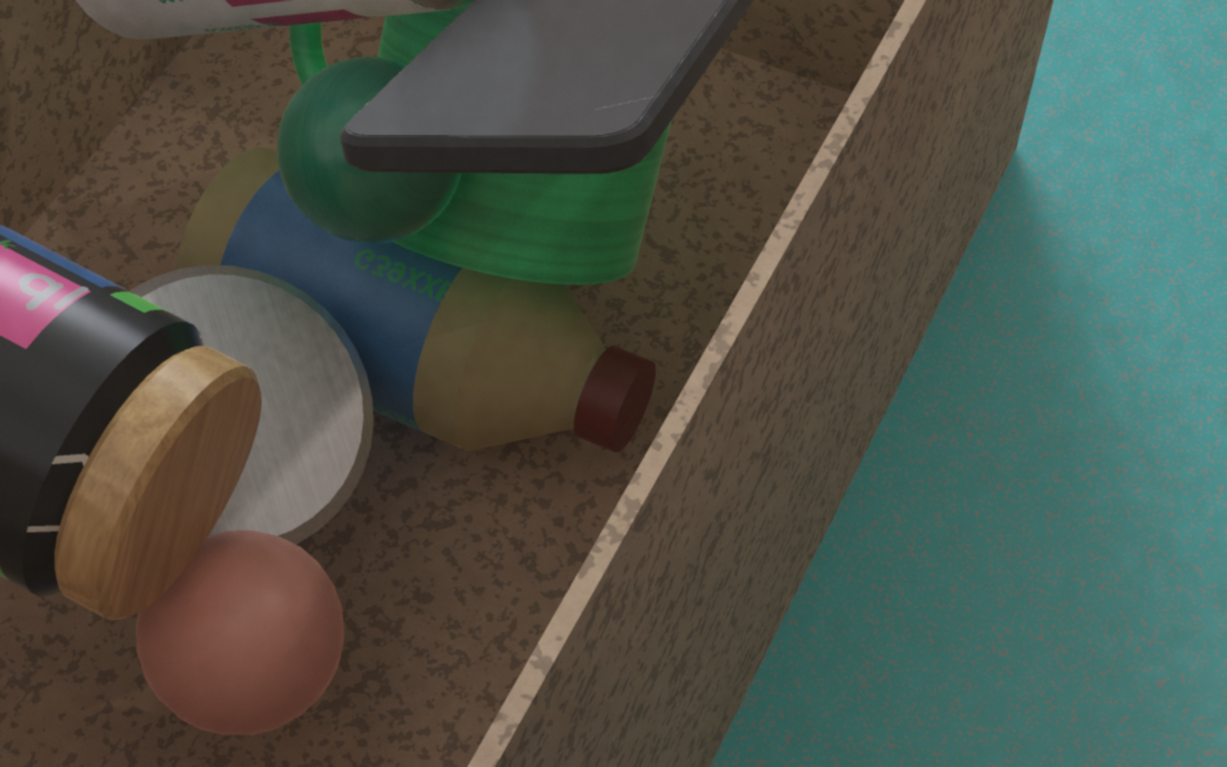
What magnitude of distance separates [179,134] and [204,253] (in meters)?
0.117

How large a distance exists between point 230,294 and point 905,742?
233 millimetres

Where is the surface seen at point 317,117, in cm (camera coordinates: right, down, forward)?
(-7.7, -6.9, 47.2)

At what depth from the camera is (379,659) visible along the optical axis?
1.788 ft

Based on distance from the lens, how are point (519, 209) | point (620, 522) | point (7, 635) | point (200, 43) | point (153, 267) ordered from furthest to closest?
point (200, 43)
point (153, 267)
point (7, 635)
point (519, 209)
point (620, 522)

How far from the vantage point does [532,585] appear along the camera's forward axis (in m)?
0.557

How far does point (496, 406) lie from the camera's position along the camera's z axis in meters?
0.543

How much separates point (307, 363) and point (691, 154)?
7.49 inches

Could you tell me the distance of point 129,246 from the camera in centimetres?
63.2

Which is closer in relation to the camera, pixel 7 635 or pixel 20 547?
pixel 20 547

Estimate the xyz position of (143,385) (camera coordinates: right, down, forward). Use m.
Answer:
(-0.107, 0.001, 0.416)

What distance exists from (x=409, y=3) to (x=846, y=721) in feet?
0.795

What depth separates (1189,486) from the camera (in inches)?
22.64

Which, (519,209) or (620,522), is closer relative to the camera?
(620,522)

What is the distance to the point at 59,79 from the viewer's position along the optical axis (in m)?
0.621

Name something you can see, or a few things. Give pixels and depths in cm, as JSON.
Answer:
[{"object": "jar", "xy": [108, 434], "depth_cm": 40.8}]

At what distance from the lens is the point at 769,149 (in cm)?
65.0

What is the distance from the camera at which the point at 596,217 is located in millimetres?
525
